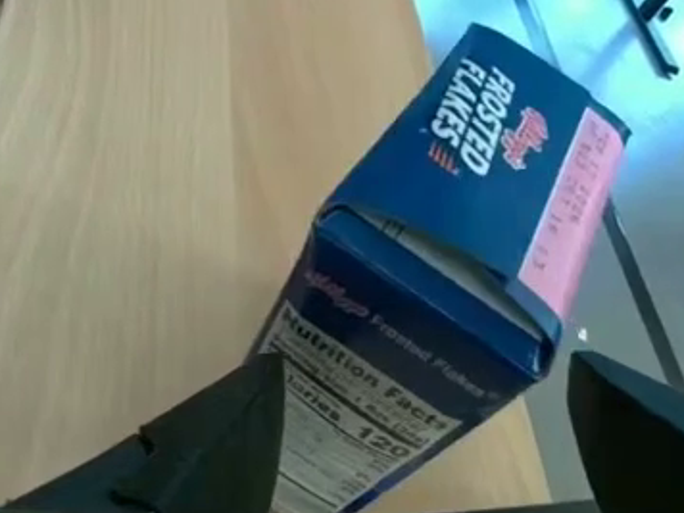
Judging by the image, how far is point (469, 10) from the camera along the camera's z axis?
244.4cm

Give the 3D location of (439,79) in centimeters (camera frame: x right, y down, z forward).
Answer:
(1.7, -3.1, 11.0)

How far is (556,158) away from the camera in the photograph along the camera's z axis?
107 millimetres

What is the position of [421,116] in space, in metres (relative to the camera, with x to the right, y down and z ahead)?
(0.013, -0.023, 0.101)

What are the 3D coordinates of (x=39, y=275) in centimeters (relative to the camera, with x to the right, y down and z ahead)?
(-9.3, 0.6, 19.7)

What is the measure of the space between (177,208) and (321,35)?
133mm

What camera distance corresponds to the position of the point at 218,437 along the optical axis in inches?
2.94

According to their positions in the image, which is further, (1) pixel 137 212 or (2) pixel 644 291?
(2) pixel 644 291

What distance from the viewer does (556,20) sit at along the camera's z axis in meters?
2.63

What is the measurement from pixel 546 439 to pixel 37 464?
1.47m

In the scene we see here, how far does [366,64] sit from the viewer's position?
310mm

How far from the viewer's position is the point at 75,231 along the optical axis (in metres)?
0.21

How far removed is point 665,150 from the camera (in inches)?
92.87

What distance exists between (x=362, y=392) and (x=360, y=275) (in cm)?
2.9

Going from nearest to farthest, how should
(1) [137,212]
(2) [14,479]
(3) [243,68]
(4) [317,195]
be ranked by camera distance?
(2) [14,479]
(1) [137,212]
(4) [317,195]
(3) [243,68]

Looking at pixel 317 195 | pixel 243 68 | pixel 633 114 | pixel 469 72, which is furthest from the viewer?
pixel 633 114

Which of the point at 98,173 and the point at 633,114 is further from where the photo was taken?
the point at 633,114

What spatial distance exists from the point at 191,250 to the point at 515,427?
0.434 feet

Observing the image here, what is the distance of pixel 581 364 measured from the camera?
0.10 meters

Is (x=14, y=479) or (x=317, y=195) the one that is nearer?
(x=14, y=479)

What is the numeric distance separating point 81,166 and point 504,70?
16.2 cm

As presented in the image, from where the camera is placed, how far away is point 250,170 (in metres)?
0.25

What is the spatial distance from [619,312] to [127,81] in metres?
1.79
